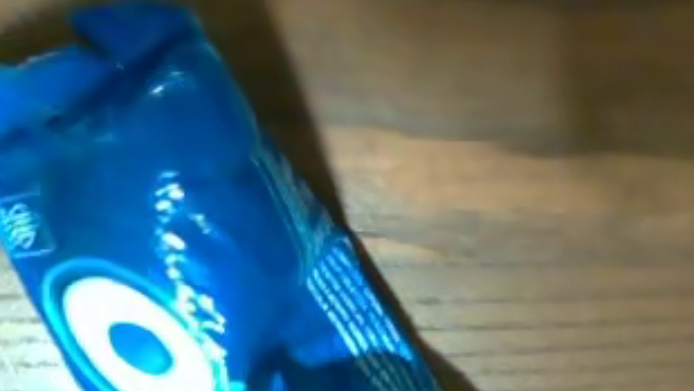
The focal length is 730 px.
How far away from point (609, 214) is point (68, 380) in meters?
0.114

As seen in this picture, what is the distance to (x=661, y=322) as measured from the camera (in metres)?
0.151

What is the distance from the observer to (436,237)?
0.143 m

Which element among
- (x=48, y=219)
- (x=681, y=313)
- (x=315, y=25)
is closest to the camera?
(x=48, y=219)

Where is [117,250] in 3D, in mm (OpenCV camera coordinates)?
(-33, 8, 102)

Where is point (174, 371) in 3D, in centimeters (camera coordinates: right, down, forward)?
(-2.6, 2.7, 10.7)

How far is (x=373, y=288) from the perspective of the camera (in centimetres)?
14.5

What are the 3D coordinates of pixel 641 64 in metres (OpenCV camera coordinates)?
(0.051, -0.023, 0.138)

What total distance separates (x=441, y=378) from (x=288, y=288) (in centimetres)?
5.3

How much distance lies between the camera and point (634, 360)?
15.3 cm

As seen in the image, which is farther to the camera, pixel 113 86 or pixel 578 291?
pixel 578 291

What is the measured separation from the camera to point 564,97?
0.453 ft

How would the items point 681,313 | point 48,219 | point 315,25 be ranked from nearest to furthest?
point 48,219 < point 315,25 < point 681,313

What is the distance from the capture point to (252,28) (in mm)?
130

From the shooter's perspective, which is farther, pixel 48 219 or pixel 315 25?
pixel 315 25

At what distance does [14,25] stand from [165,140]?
0.157ft

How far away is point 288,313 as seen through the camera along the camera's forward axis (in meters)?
0.113

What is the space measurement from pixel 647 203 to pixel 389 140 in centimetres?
5.0

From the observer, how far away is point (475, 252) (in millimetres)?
145

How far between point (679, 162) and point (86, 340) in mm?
110

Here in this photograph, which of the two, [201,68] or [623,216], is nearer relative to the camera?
[201,68]

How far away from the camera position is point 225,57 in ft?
0.431
